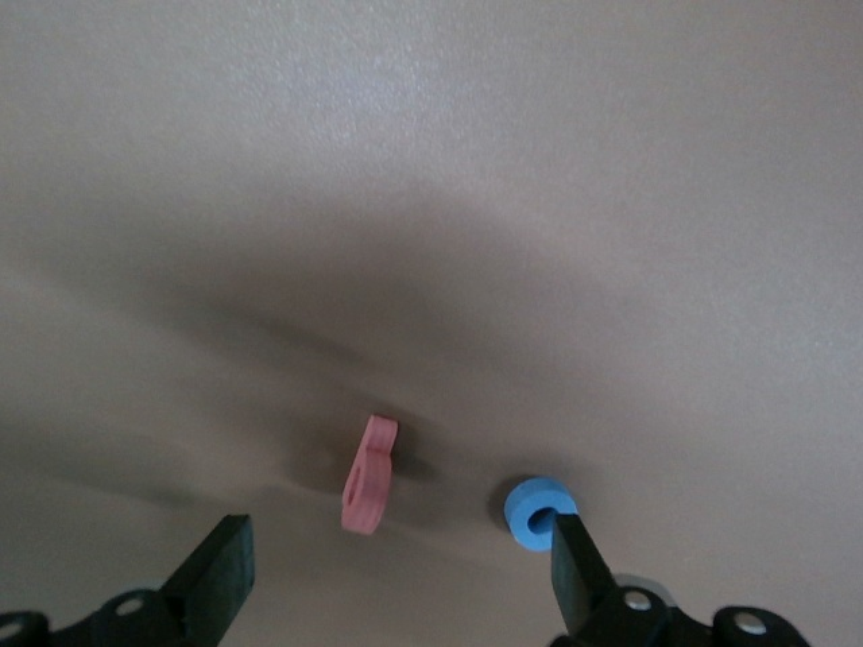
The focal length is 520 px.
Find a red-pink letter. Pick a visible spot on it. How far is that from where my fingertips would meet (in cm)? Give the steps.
Where the fingertips would meet: at (402, 526), depth: about 16.4 cm
Red-pink letter: at (371, 471), depth: about 14.5 cm
Forward = object depth - fingertip depth = 14.5 - 16.4 = -1.9 cm
Right of the fingertips: about -0.8 cm
Down from the fingertips: about -2.3 cm
Straight-line distance = sqrt(forward^2 + right^2 + down^2) = sqrt((-1.9)^2 + (-0.8)^2 + (-2.3)^2) = 3.1 cm
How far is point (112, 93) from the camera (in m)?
0.131
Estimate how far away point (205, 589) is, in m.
0.120
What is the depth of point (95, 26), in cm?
12.6
